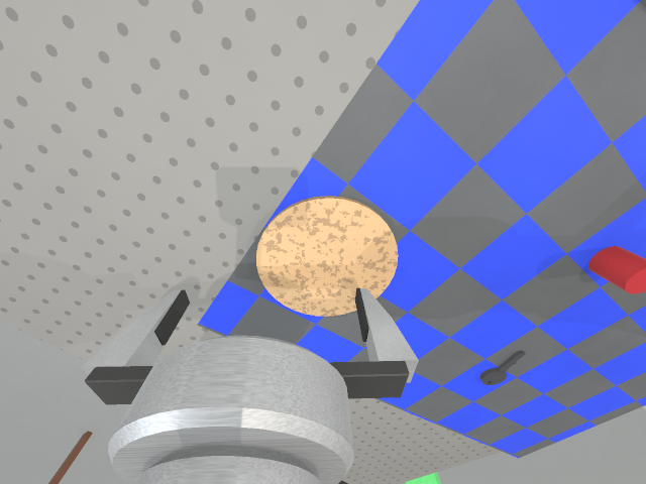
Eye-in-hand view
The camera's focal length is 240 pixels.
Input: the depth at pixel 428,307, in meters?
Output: The distance between the lens and pixel 428,307 is 0.182 m.
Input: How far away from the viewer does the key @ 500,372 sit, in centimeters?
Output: The range from the camera to the key @ 500,372 is 21.9 cm.
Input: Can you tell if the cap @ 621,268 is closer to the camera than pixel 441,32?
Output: nope
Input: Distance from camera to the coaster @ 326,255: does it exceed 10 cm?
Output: yep
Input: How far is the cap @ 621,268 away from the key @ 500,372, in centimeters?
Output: The segment joining the cap @ 621,268 and the key @ 500,372 has a length of 12.6 cm.
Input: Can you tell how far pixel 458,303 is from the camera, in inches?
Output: The camera sees pixel 458,303 at a depth of 7.1 in.
